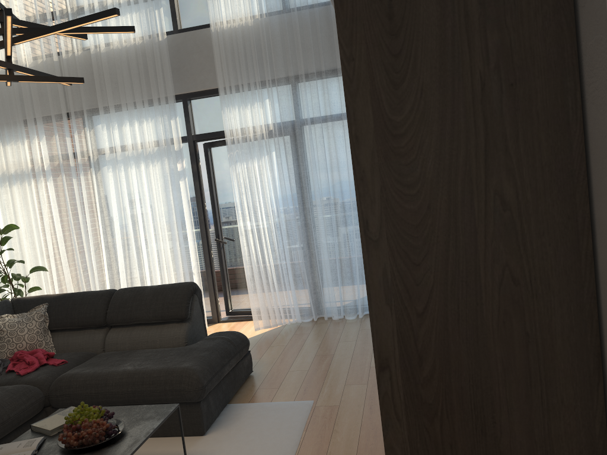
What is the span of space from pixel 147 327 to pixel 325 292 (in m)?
2.04

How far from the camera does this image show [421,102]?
0.75 meters

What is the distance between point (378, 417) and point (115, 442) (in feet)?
4.79

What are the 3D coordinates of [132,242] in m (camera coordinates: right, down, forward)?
(-1.81, 0.16, 5.57)

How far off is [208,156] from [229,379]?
2958 millimetres

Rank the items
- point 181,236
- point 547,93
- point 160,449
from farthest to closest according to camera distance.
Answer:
point 181,236 > point 160,449 > point 547,93

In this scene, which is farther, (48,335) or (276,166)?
(276,166)

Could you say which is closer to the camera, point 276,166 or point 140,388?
point 140,388

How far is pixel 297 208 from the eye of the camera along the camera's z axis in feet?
17.1

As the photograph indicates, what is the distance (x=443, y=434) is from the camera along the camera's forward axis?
0.80 m

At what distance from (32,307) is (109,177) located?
188cm

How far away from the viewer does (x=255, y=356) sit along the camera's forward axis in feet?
14.6

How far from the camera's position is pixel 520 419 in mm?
775

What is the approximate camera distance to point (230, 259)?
591cm

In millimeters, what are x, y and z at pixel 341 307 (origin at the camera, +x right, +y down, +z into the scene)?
(384, 800, 5274)

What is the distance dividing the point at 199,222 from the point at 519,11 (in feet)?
16.9

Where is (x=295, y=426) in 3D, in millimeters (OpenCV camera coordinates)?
(-46, 1151, 3035)

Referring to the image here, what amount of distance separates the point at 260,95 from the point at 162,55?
3.69 feet

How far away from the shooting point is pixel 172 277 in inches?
219

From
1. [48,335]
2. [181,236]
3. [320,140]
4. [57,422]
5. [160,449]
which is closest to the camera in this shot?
[57,422]

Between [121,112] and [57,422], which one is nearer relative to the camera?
[57,422]

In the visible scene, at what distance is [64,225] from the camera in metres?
5.76

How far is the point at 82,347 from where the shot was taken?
386 centimetres
